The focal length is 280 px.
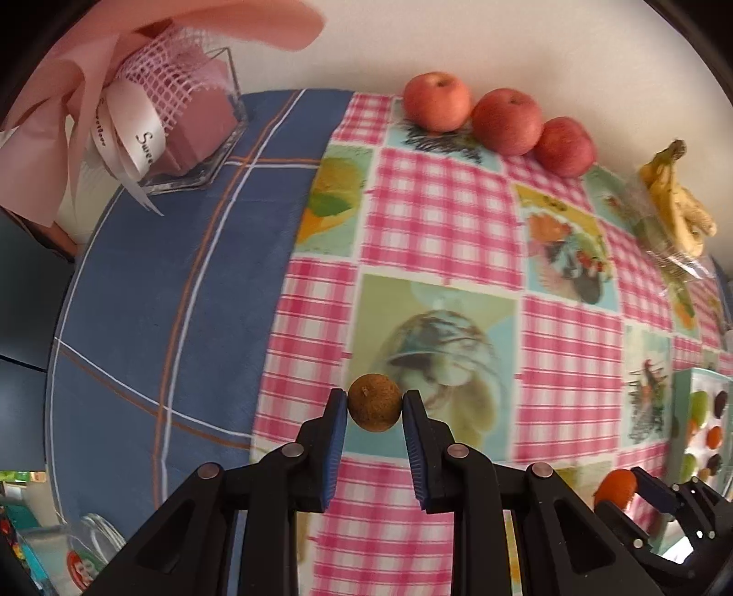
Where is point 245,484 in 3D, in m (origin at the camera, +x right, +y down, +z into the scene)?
(-0.034, 0.044, 0.062)

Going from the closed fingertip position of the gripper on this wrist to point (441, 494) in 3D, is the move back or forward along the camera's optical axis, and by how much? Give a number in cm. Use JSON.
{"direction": "back", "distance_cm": 7.0}

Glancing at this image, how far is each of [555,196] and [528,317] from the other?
5.98 inches

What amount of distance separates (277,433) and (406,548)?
0.113m

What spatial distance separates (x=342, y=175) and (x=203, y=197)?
0.130m

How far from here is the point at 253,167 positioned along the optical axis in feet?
0.709

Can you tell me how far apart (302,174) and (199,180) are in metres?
0.103

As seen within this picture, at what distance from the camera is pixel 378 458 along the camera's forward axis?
0.508 ft

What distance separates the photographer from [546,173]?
0.236 m

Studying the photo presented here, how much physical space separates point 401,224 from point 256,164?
152 mm

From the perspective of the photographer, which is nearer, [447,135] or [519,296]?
[519,296]

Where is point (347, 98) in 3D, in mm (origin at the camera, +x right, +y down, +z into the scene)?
(-28, -265, 254)

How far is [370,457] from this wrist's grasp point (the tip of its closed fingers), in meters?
0.052

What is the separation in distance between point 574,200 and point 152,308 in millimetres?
417

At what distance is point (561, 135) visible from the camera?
192mm

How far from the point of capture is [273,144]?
226mm

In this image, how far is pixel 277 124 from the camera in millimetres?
237

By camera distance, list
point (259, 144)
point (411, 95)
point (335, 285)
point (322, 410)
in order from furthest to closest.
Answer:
point (259, 144) > point (411, 95) > point (335, 285) > point (322, 410)

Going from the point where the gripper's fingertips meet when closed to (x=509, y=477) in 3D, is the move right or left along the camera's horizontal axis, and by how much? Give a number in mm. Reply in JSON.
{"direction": "right", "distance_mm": 39}

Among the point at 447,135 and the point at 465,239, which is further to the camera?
the point at 447,135

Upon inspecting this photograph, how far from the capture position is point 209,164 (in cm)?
20.7

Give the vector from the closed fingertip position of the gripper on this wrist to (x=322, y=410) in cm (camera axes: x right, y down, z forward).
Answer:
(-2.9, 1.8, 3.1)

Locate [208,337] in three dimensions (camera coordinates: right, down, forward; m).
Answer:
(-0.112, 0.010, 0.171)

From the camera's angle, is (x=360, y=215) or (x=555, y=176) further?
(x=555, y=176)

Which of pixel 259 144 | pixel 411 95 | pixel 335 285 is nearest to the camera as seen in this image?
pixel 335 285

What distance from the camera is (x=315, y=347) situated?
0.172 metres

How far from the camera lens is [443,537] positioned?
0.140m
